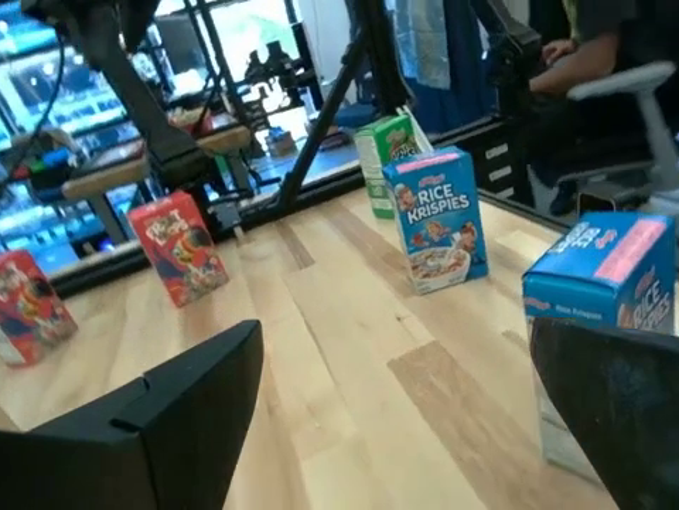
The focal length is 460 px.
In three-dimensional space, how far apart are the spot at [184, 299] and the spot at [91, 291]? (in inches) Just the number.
10.2
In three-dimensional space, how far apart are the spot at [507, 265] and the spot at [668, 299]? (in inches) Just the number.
9.3
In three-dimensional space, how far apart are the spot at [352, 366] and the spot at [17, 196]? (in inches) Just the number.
155.3
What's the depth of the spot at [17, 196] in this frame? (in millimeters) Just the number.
3461
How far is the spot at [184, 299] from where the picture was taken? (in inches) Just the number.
22.9
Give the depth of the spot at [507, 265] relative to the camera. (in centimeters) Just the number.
45.8
